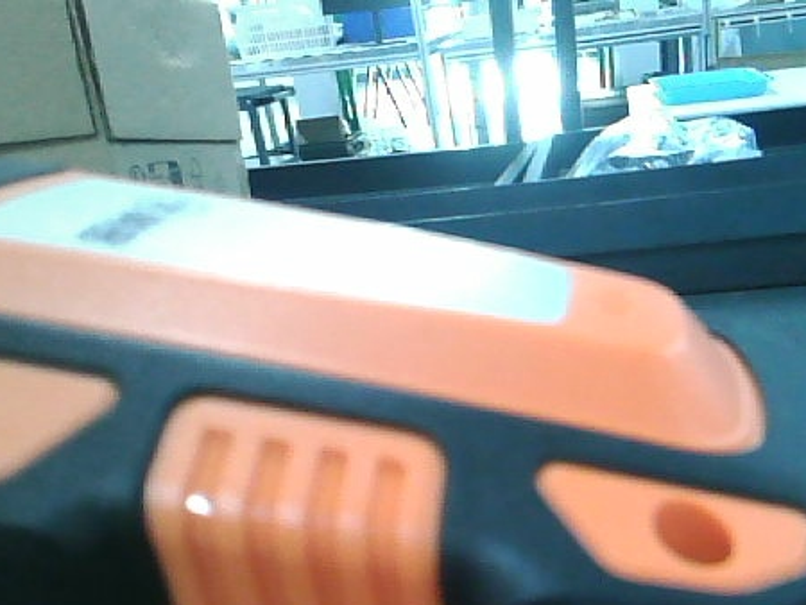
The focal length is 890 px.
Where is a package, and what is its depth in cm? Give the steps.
Location: (649, 142)
Opposite edges: (587, 148), (751, 130)
Span in the image = √((751 - 587)² + (148 - 130)²) = 165 px
Actual span ≈ 26.6 cm
Depth = focal length · actual span / span in the image = 890 · 26.6 / 165 = 143.5 cm
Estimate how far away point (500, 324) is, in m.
0.075
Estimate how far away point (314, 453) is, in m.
0.064
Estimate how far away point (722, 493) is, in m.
0.066
